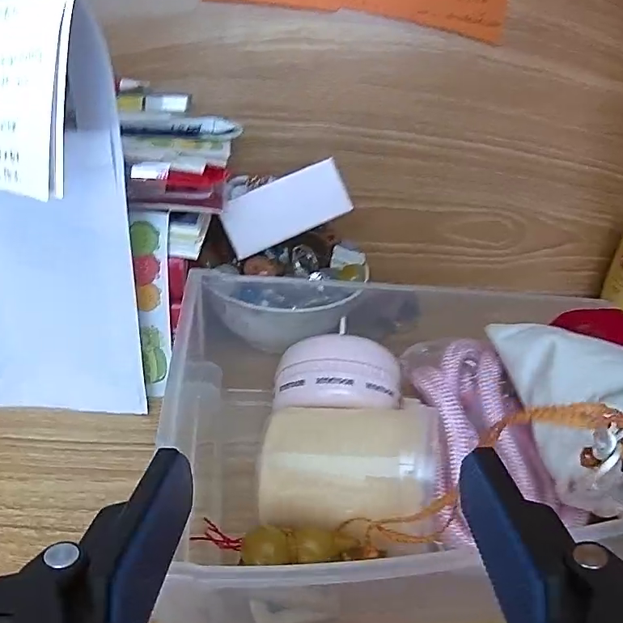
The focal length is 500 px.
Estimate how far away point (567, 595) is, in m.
0.066
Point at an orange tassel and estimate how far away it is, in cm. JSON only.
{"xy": [303, 544], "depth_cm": 16.2}
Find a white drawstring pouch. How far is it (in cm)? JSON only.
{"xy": [570, 365], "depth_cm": 18.7}
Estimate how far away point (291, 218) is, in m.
0.275
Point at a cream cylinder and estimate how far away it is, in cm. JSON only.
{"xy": [343, 470], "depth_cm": 17.7}
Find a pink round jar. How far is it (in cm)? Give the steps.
Location: (335, 373)
Opposite edges: (276, 372), (400, 369)
Size in the image = sqrt((400 - 276)**2 + (372 - 369)**2) = 124 px
Actual size ~ 5.6 cm
Depth = focal length * actual size / size in the image = 500 * 5.6 / 124 = 22.6 cm
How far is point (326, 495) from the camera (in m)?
0.176
